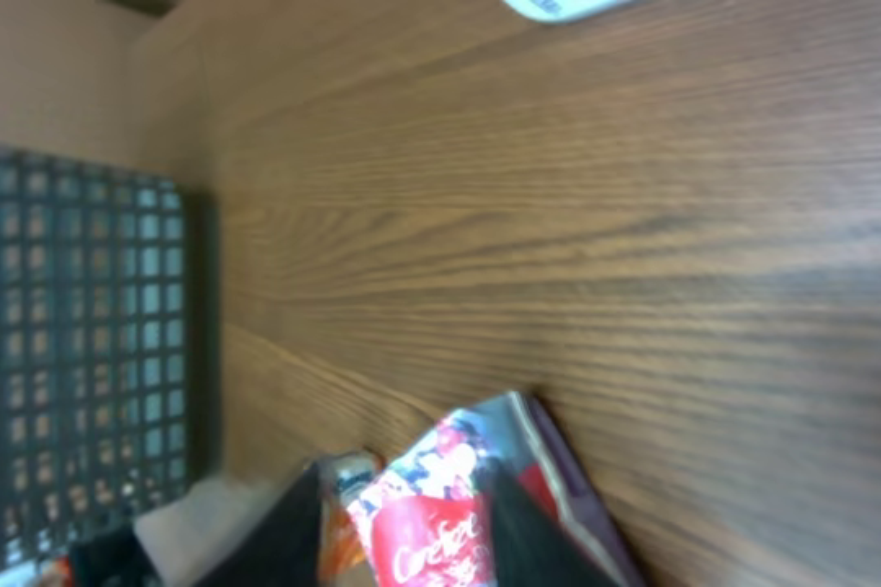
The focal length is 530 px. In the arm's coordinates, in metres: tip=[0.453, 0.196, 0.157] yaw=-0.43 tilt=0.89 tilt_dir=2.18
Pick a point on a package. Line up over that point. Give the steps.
Package: at (416, 512)
Going straight down, the gripper lands at: (714, 372)
Gap right in the picture ≈ -0.112 m
Gap up in the picture ≈ -0.075 m
Picture right, in the arm's axes = (cos(yaw), sin(yaw)) = (cos(-0.43), sin(-0.43)) = (0.909, -0.417)
Picture up, in the arm's axes = (-sin(yaw), cos(yaw)) = (0.417, 0.909)
Move = gap right * picture right + gap up * picture up = -0.112 * (0.909, -0.417) + (-0.075) * (0.417, 0.909) = (-0.133, -0.021) m
Goal = tip + move = (0.453, 0.196) + (-0.133, -0.021) = (0.320, 0.175) m
Length of the move = sqrt((-0.133)^2 + (-0.021)^2) = 0.135 m
Lined up before moving (within 0.02 m)? 0.135 >= 0.02, so no
